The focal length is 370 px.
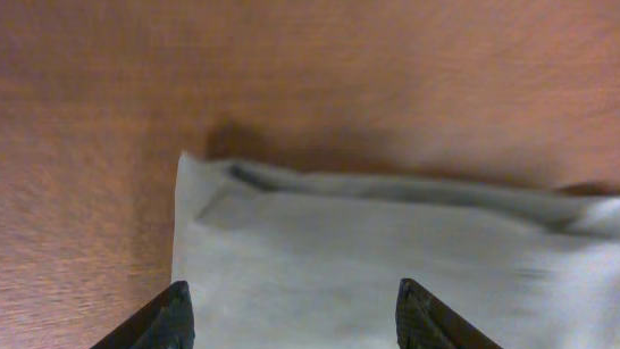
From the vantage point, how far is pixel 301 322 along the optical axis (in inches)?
7.17

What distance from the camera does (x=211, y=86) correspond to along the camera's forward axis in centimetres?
16.7

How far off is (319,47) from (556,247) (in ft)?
0.594

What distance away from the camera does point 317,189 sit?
18.2cm

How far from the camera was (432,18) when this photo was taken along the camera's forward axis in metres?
0.195

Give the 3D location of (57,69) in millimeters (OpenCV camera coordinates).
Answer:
(-107, -44, 151)

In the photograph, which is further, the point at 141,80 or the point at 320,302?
the point at 320,302

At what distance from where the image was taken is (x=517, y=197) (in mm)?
213

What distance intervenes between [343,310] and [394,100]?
4.34 inches

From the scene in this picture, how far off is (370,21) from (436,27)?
38mm

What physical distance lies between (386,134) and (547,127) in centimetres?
10.3

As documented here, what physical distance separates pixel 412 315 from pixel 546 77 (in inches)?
7.66

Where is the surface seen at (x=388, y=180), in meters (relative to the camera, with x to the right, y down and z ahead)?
(0.040, 0.003, 0.192)

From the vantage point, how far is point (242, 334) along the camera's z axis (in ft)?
0.574

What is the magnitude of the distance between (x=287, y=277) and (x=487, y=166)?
125mm

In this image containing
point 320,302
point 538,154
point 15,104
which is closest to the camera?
point 15,104

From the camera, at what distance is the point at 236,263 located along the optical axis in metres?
0.173

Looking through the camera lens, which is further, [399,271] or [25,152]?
[399,271]

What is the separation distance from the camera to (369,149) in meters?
0.188

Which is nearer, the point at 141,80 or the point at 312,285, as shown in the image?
the point at 141,80

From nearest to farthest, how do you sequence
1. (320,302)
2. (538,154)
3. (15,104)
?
(15,104) < (320,302) < (538,154)

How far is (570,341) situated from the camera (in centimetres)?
22.6

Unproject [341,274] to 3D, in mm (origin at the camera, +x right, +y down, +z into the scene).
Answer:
(15, 50, 187)
